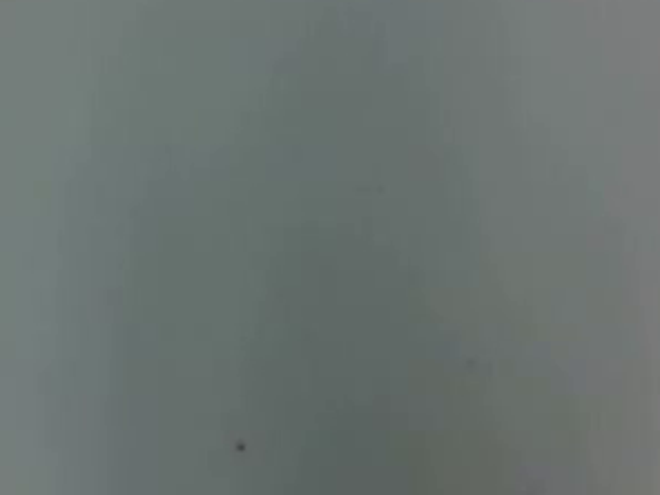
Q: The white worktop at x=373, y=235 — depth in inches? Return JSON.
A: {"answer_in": 14}
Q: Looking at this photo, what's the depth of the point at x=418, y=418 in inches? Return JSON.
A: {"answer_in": 14}
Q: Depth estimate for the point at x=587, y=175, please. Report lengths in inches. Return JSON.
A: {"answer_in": 15}
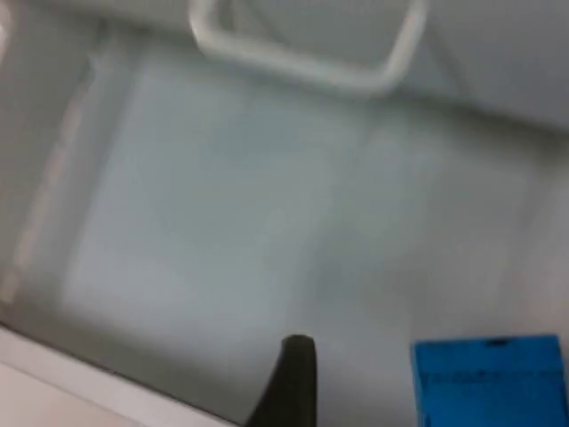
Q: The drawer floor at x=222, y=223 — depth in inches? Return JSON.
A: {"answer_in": 12}
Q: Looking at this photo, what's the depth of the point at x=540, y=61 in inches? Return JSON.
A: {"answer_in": 6}
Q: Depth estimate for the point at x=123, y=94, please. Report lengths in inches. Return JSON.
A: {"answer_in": 12}
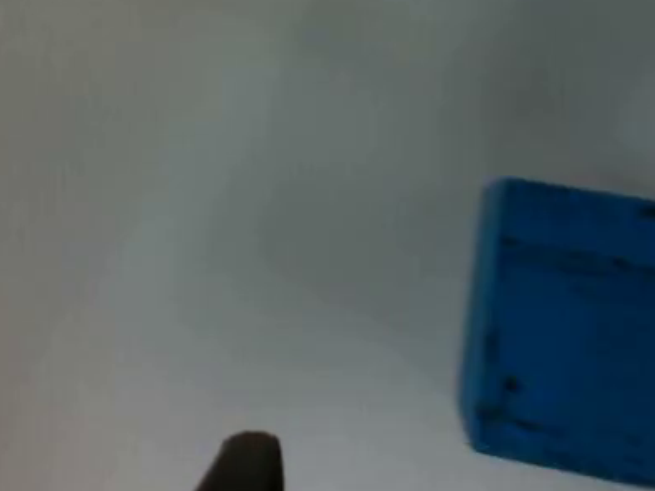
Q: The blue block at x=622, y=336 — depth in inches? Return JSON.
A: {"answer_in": 7}
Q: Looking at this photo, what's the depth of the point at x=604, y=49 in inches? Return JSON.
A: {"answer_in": 9}
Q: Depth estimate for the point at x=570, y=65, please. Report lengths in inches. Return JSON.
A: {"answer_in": 9}
